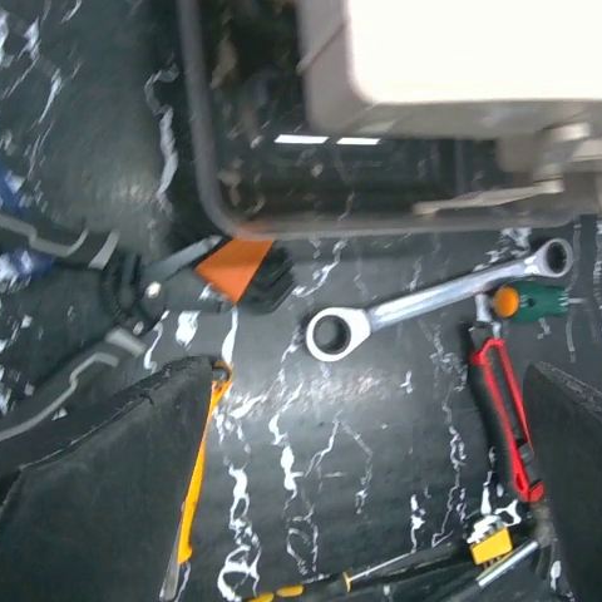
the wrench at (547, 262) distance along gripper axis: 22.7 cm
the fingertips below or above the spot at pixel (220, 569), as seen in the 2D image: Above
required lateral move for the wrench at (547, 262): Right
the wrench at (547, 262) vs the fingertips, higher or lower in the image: Higher
